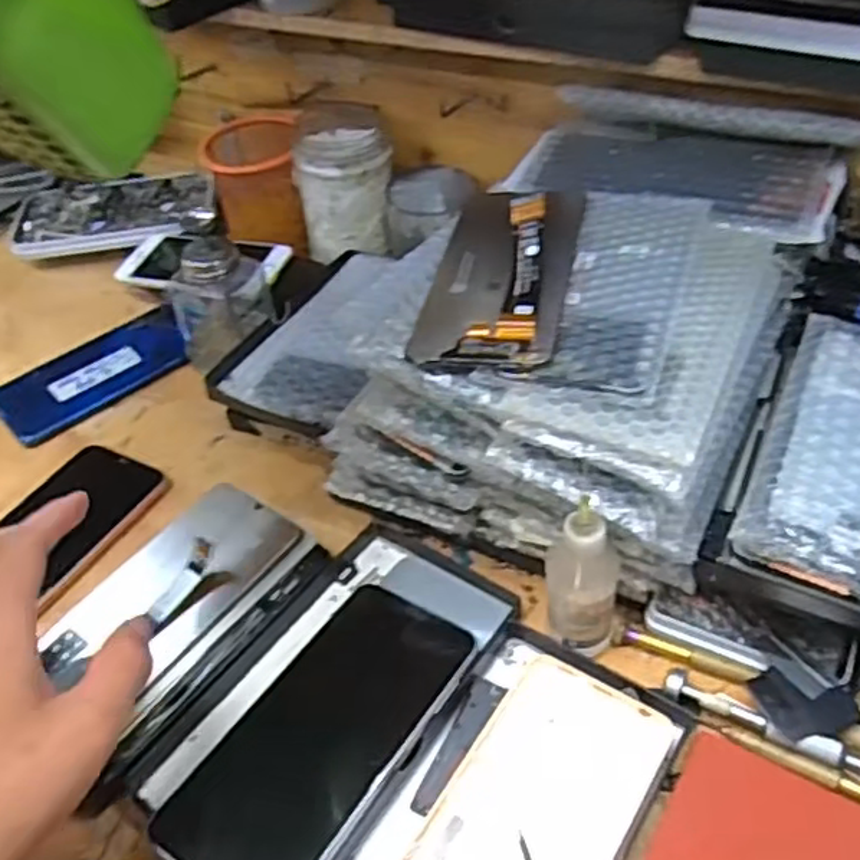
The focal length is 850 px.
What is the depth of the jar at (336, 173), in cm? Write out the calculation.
Endpoints: (331, 102), (331, 262)
Real size ≈ 12.9 cm
Size in pixels = 262 − 102 = 160 px
Depth = focal length × real size / size in pixels = 850 × 12.9 / 160 = 68.5 cm
